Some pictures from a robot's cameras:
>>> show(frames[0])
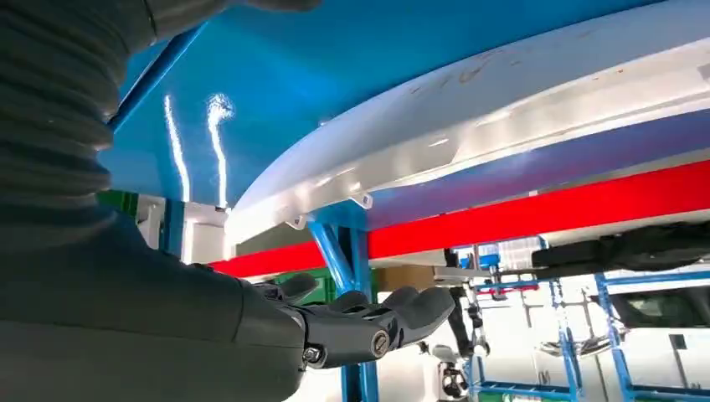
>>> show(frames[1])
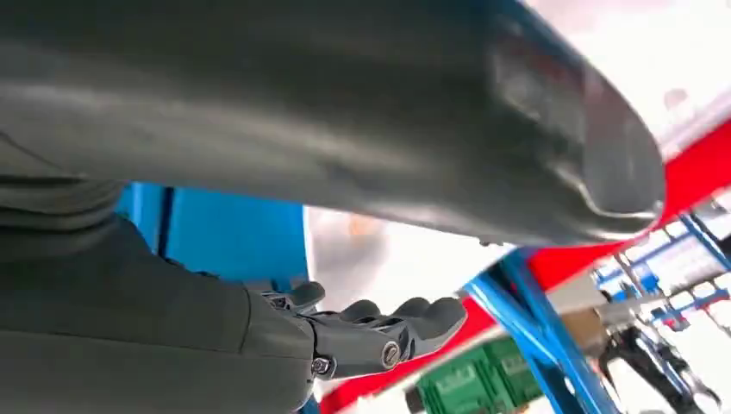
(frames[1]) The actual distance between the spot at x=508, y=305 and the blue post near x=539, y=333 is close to 0.04 meters.
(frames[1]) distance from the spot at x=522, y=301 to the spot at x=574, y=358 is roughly 0.07 meters
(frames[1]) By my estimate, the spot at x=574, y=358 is 0.35 meters from the camera.
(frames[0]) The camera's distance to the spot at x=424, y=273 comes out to 1.77 meters.
